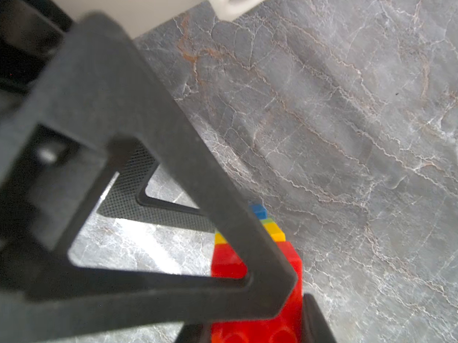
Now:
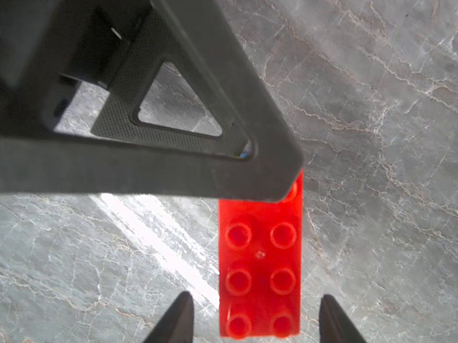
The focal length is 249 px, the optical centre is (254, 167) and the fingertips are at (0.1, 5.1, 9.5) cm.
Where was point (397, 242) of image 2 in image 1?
[381, 316]
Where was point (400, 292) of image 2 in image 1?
out of view
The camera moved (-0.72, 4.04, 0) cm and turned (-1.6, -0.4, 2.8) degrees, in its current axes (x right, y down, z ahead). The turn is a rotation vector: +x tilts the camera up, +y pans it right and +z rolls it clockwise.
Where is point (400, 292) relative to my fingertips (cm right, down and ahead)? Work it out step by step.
Match in image 1: out of view, so can't triangulate
Depth by eye: about 18.9 cm
Right of the camera: about 11.1 cm
Down from the camera: about 8.9 cm
From the fingertips = (right, down, depth) - fingertips = (11.1, 8.9, 18.9) - (0.1, 5.1, 9.5) = (11.0, 3.8, 9.4) cm
Between the fingers? no
